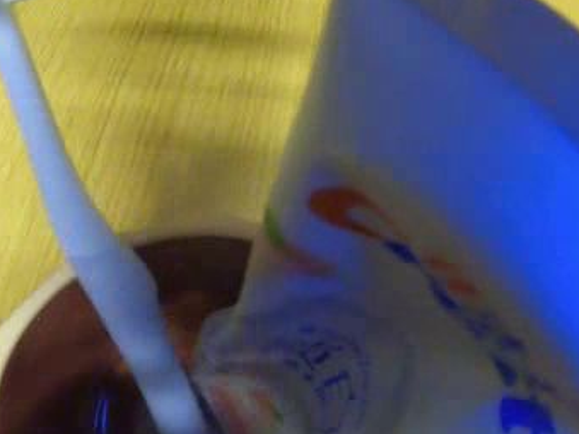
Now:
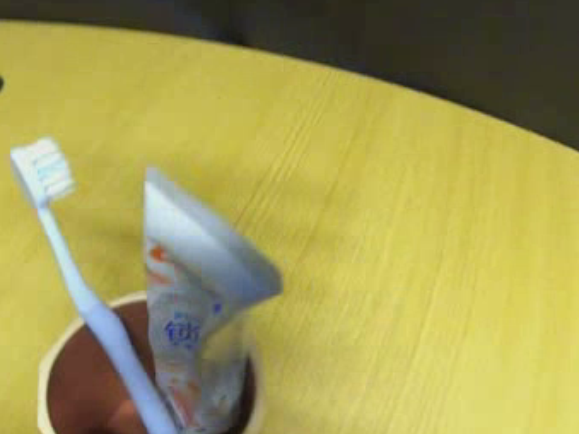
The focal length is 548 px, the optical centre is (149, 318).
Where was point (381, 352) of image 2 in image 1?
[25, 200]
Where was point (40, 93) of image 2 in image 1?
out of view
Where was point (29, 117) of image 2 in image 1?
out of view
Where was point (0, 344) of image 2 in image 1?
out of view
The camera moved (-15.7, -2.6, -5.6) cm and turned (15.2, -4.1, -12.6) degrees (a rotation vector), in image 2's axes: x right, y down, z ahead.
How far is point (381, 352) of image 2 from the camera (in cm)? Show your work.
Match in image 1: (25, 200)
Lens distortion: too large to triangulate
Depth ~ 28.4 cm
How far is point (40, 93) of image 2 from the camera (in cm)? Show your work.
Match in image 1: out of view, so can't triangulate
Depth ~ 44.8 cm
